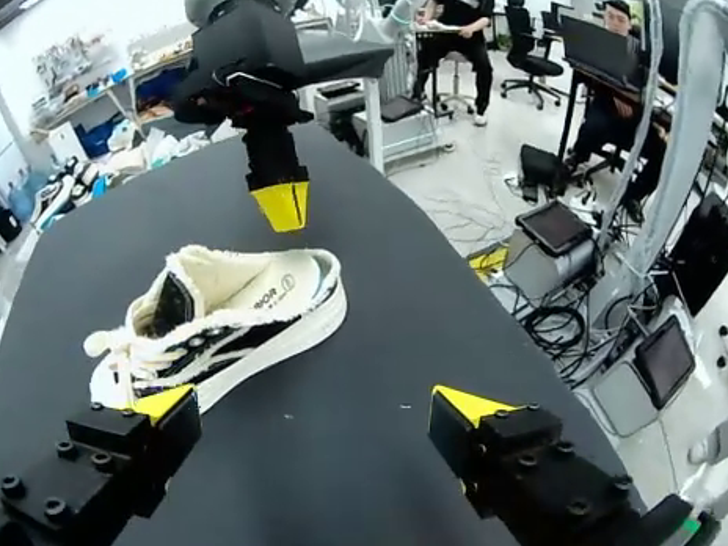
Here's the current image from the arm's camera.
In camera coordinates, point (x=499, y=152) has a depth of 79 inches.
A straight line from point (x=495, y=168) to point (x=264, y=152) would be 77 inches long.
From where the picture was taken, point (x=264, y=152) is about 8 inches away.
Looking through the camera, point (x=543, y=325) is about 39 inches away.
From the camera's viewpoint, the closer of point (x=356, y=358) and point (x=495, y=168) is point (x=356, y=358).
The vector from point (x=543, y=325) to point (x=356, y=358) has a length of 38 inches.
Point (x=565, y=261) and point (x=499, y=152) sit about 54 inches from each other.
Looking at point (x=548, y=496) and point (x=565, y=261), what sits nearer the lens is point (x=548, y=496).
